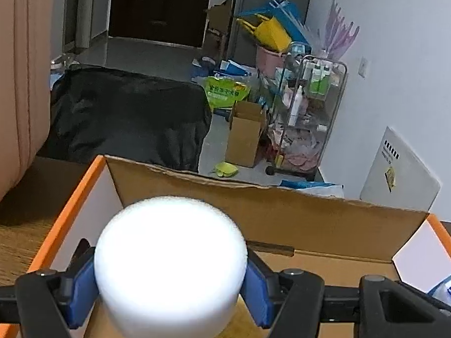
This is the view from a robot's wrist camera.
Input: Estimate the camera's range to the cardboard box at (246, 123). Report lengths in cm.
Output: 194.1
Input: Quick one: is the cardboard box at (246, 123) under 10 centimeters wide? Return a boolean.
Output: False
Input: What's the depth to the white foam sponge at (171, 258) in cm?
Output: 12.3
